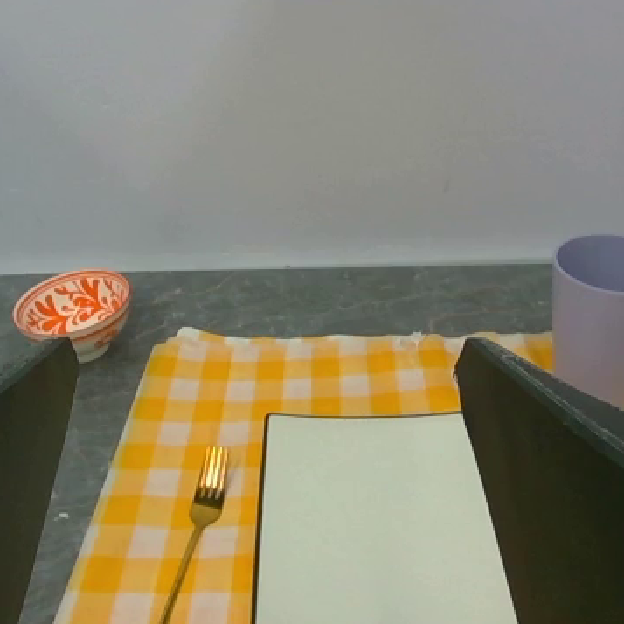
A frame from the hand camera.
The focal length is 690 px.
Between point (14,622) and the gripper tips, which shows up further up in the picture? The gripper tips are further up in the picture.
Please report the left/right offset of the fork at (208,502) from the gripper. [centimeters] It comes to 4.5 centimeters to the left.
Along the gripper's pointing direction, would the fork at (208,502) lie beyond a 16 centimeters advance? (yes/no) No.
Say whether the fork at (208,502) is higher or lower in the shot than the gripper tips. The fork at (208,502) is lower in the shot.
